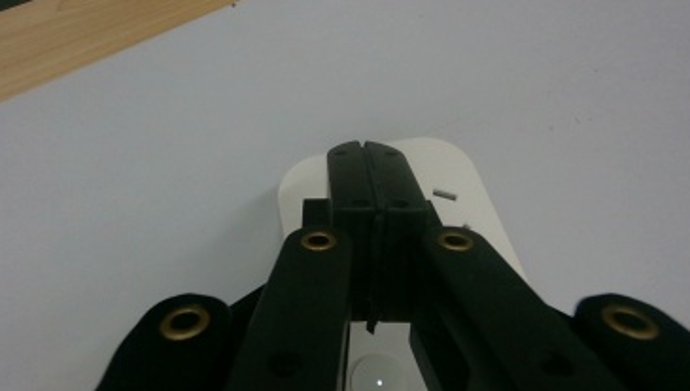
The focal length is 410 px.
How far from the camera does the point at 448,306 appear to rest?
0.219 ft

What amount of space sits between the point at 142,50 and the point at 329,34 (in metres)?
0.098

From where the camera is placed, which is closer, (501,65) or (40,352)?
(40,352)

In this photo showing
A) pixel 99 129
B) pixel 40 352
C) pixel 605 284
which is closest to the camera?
pixel 40 352

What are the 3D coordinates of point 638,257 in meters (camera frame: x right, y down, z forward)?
(0.114, 0.024, 0.162)

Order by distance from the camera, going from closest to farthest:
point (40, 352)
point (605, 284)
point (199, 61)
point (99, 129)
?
point (40, 352)
point (605, 284)
point (99, 129)
point (199, 61)

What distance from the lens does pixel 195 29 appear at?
21.8 cm

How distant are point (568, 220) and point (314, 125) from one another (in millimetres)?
114

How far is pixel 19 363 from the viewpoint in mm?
133

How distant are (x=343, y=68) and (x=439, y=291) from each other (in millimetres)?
159

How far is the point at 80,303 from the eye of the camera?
0.143 m

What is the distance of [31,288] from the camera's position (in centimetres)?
14.5

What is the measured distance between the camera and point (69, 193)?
0.165m

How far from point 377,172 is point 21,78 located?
0.223 metres

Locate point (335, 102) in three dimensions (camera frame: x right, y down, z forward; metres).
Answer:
(-0.005, -0.044, 0.195)

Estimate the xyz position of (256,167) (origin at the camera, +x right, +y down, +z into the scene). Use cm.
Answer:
(-3.8, -1.2, 17.5)

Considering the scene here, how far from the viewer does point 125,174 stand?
6.71 inches

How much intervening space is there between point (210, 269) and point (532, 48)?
19.5 centimetres

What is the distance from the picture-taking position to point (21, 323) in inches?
5.47

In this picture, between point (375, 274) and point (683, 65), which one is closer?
point (375, 274)

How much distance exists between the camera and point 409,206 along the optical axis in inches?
3.29

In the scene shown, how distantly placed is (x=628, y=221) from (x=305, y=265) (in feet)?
0.520

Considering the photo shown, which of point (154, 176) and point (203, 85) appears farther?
point (203, 85)
